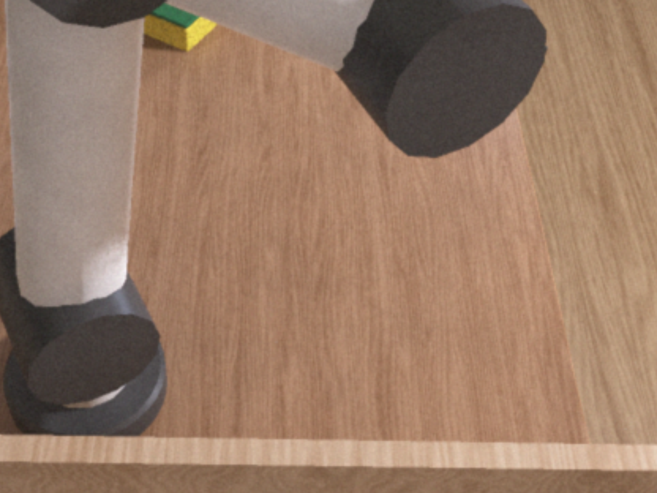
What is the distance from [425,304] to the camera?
0.964 m

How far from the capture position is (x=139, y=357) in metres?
0.777

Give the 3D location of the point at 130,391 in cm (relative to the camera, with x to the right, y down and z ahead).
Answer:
(-16.9, 12.3, 83.8)

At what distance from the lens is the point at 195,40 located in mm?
1186

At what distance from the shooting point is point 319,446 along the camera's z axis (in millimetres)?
690

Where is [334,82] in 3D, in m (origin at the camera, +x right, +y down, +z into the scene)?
(0.007, -0.194, 1.166)

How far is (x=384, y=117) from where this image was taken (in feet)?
1.735

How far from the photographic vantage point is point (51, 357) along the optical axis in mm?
722

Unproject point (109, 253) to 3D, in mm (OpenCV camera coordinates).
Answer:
(-156, 5, 700)

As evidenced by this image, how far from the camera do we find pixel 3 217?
99.8 cm

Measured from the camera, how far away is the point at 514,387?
90.9cm

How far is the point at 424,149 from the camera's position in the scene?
22.20 inches
